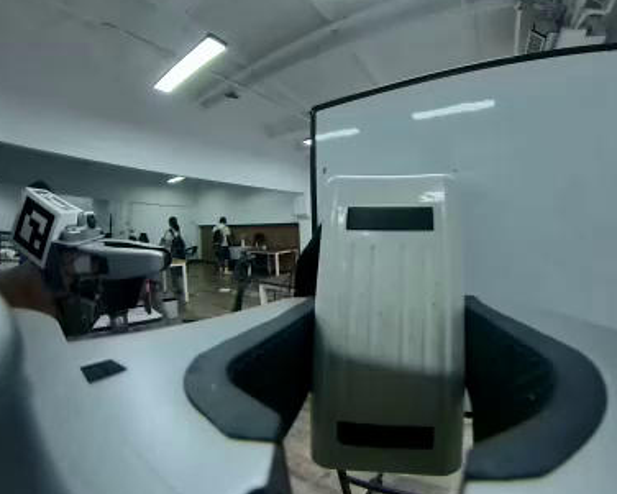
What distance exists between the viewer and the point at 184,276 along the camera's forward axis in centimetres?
491.7

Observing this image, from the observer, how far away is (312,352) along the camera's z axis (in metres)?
0.097

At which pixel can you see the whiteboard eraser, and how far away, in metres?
(386,311), 0.084 metres

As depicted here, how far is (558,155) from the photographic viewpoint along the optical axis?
335 millimetres

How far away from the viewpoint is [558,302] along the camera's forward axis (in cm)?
38.4

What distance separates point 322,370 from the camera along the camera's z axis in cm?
9.4

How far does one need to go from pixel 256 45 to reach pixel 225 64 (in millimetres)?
662

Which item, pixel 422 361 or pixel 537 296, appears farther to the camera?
pixel 537 296

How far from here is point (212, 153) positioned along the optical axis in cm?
452.0

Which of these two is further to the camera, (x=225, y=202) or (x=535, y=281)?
(x=225, y=202)

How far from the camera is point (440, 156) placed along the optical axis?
0.514 m

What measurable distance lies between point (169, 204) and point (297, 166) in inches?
120.12

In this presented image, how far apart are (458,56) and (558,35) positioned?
4.554 feet

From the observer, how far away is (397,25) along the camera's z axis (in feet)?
6.140

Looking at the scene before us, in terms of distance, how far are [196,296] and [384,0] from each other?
5.615 meters

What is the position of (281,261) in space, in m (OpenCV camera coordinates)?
(-0.567, 0.312, 5.436)

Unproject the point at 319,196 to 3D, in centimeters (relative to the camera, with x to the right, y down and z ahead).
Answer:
(2.9, -15.4, 75.9)

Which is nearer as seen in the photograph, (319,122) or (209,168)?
(319,122)
